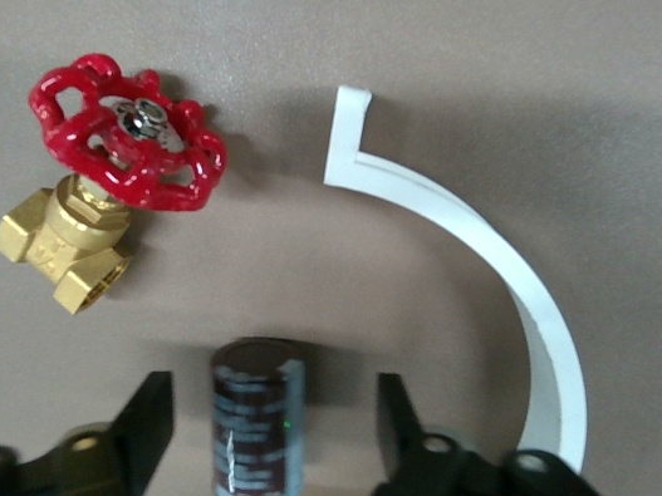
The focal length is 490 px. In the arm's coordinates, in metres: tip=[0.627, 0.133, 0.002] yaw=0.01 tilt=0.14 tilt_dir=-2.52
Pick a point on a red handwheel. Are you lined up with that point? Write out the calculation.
Red handwheel: pixel (126, 147)
Going straight down, the gripper lands at: (273, 410)
Gap right in the picture ≈ -0.025 m
Gap up in the picture ≈ 0.088 m
Picture right, in the arm's axes = (cos(yaw), sin(yaw)) = (cos(0.01), sin(0.01)) = (1.000, 0.010)
Picture up, in the arm's axes = (-sin(yaw), cos(yaw)) = (-0.010, 1.000)
Move = gap right · picture right + gap up · picture up = -0.025 · (1.000, 0.010) + 0.088 · (-0.010, 1.000) = (-0.026, 0.088) m
Target = tip + move = (0.627, 0.133) + (-0.026, 0.088) = (0.601, 0.221) m
Distance to move = √((-0.026)² + 0.088²) = 0.092 m
Lined up (within 0.02 m)? 0.092 ≥ 0.02, so no
